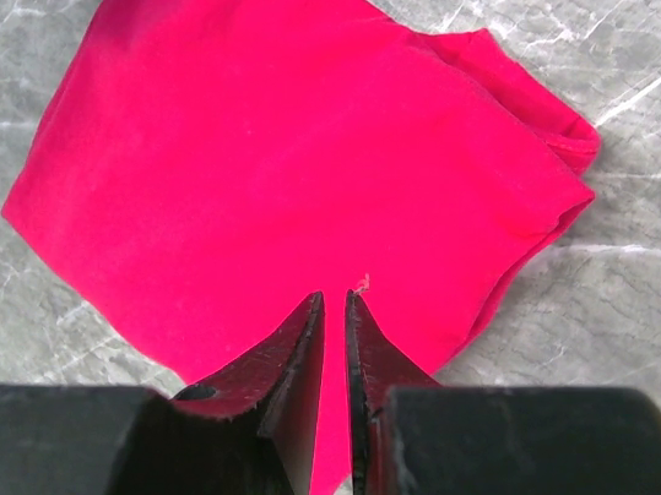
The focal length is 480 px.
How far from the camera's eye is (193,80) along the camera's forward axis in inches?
9.31

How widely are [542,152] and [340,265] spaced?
0.095 meters

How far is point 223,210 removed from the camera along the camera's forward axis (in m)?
0.228

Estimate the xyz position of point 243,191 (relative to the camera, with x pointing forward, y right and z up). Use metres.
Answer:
(0.225, -0.040, 0.026)

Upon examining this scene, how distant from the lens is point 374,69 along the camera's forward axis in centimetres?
19.8

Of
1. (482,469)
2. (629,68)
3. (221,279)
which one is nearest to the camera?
(482,469)

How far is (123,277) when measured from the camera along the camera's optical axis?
0.250 meters

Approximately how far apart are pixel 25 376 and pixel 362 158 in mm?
321

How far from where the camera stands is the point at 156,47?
0.240 m

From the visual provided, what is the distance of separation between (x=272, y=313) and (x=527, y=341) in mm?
117

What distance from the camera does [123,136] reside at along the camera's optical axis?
0.252 meters

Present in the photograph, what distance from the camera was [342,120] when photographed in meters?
0.203

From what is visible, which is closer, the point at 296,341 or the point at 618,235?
the point at 296,341

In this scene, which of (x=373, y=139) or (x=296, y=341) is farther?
(x=373, y=139)

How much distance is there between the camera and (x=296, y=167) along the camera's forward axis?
0.700 ft

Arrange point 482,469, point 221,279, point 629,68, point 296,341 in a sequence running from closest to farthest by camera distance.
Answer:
1. point 482,469
2. point 296,341
3. point 629,68
4. point 221,279

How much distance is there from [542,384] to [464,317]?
51mm

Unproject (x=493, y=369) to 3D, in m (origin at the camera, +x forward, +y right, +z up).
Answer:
(0.219, 0.075, -0.056)

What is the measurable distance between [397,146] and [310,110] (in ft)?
0.150

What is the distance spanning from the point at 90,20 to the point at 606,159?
29.0 centimetres

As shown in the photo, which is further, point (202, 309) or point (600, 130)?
point (202, 309)

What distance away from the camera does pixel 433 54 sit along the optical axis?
7.94 inches

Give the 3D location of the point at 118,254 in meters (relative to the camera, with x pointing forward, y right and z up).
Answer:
(0.249, -0.108, -0.003)
